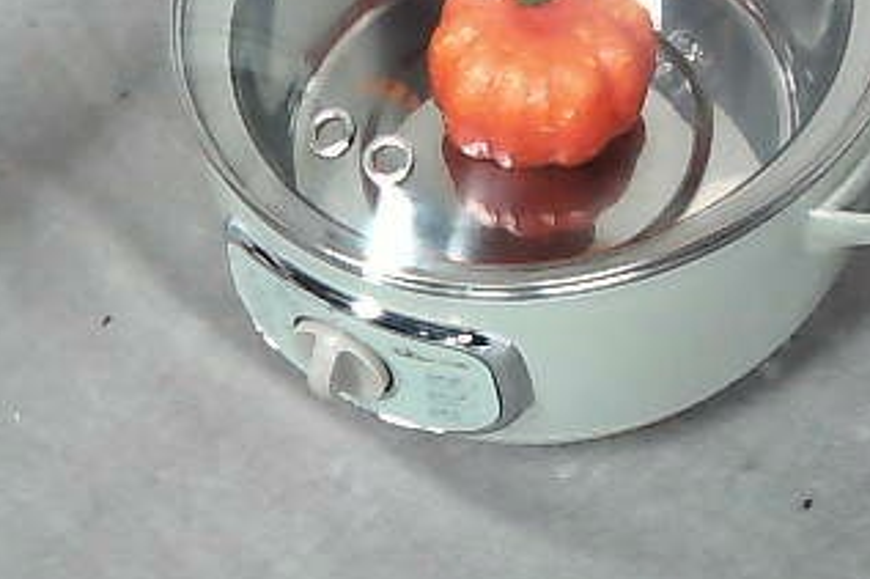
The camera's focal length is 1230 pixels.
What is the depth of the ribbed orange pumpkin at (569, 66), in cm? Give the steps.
Real size: about 8.2 cm
Opposite edges: (431, 94), (657, 50)
Size in pixels = sqrt((657 - 431)^2 + (94 - 50)^2) = 230 px
Depth = focal length * real size / size in pixels = 1230 * 8.2 / 230 = 43.9 cm
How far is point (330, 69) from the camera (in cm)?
52.4
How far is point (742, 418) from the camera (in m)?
0.479
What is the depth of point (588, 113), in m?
0.443
